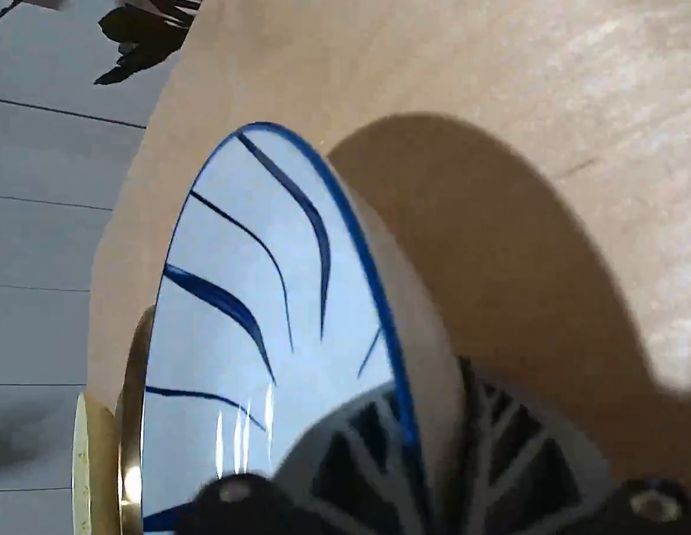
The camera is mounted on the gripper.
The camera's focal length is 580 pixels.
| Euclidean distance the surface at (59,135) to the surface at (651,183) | 258.2 cm |
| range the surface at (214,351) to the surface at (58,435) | 247.2 cm |
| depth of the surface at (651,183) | 8.8 cm |
